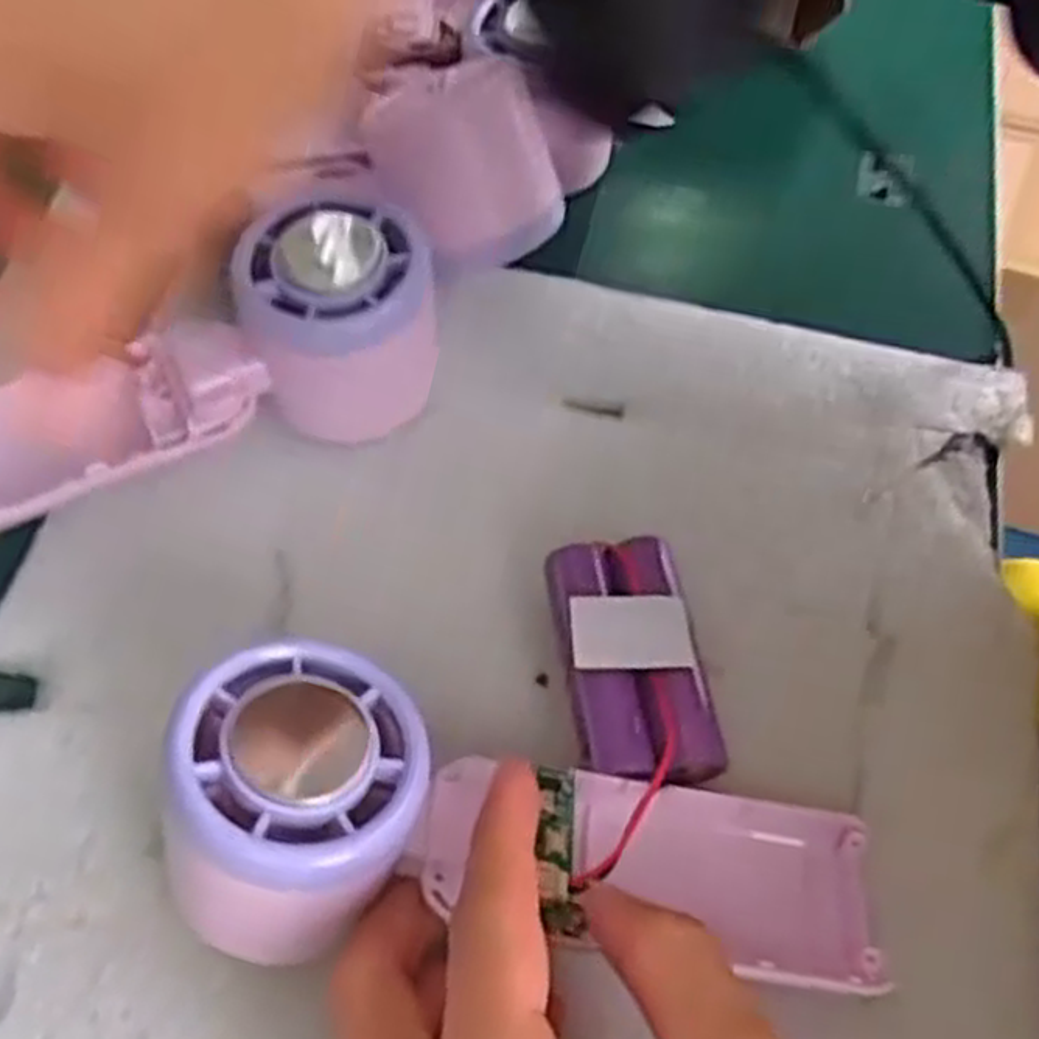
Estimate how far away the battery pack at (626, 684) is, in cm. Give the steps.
Opposite edges: (629, 537), (677, 785)
Real span ≈ 6.6 cm
Span in the image = √((677 − 629)² + (785 − 537)²) = 253 px
Focal length ≈ 1130 px
Distance from the camera = focal length × real span ÷ span in the image = 1130 × 6.6 ÷ 253 = 29.5 cm
